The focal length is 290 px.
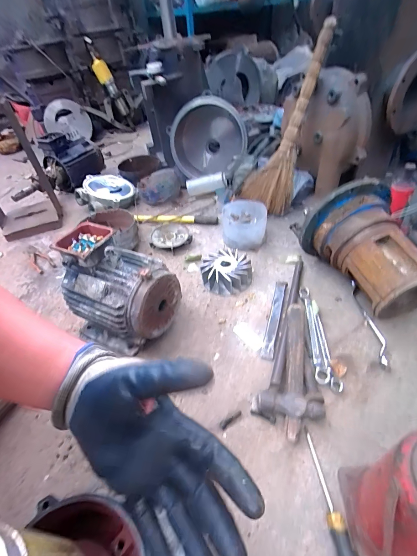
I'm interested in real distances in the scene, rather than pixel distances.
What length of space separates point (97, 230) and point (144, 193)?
0.600m

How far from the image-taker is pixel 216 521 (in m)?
0.228

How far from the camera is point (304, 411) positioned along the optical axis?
520 mm

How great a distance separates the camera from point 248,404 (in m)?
0.572

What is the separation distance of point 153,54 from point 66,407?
1.504m

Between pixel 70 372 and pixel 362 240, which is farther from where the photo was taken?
pixel 362 240

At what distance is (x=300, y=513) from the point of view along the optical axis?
44.6 centimetres

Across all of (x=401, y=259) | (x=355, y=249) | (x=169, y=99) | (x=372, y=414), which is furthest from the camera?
(x=169, y=99)

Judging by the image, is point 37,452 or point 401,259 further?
point 401,259

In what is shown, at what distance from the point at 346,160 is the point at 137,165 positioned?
912mm

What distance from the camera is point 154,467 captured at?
25.0 centimetres

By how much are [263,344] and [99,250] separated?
1.374ft

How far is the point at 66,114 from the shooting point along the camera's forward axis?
190.9 cm

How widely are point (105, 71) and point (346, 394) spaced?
92.04 inches

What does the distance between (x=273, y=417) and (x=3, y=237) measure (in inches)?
46.45

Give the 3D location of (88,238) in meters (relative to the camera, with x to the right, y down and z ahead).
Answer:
(-0.274, -0.091, 0.664)

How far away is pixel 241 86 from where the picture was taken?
5.179ft

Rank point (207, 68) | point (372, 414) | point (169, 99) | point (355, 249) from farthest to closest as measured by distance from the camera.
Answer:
point (207, 68) → point (169, 99) → point (355, 249) → point (372, 414)

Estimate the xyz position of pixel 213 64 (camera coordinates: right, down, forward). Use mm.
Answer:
(24, -1090, 1481)

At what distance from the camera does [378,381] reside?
0.588 meters

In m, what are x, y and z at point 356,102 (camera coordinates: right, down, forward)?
(0.454, -0.541, 0.893)

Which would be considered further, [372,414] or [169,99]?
[169,99]

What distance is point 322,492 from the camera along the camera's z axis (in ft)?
1.515
